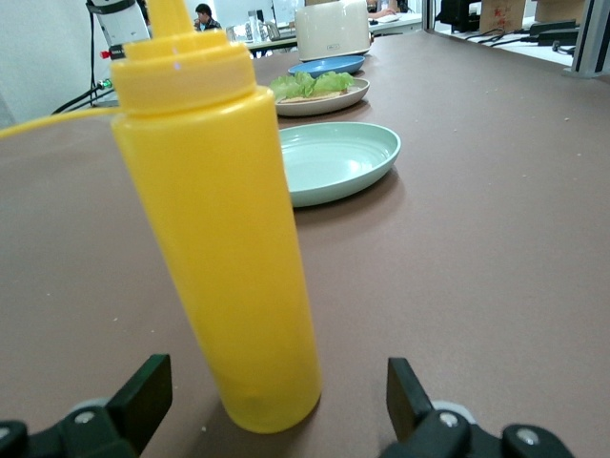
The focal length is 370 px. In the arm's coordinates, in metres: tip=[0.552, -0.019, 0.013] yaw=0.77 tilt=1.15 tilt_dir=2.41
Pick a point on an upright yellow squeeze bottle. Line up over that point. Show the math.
Upright yellow squeeze bottle: pixel (224, 229)
Spot straight below the gripper: (283, 364)
Gap right in the picture ≈ 0.003 m
Gap up in the picture ≈ -0.025 m (measured parallel to the ground, though from here the point appears above the landing spot)
Picture right, in the arm's axes = (cos(yaw), sin(yaw)) = (cos(0.77), sin(0.77)) = (0.718, 0.696)
Picture up, in the arm's axes = (-sin(yaw), cos(yaw)) = (-0.696, 0.718)
Move = gap right × picture right + gap up × picture up = 0.003 × (0.718, 0.696) + (-0.025) × (-0.696, 0.718) = (0.020, -0.016) m
Goal = tip + move = (0.552, -0.019) + (0.020, -0.016) = (0.572, -0.035) m
Length of the move = √(0.020² + (-0.016)²) = 0.026 m
Lined up before the move (within 0.02 m)? 0.026 ≥ 0.02, so no
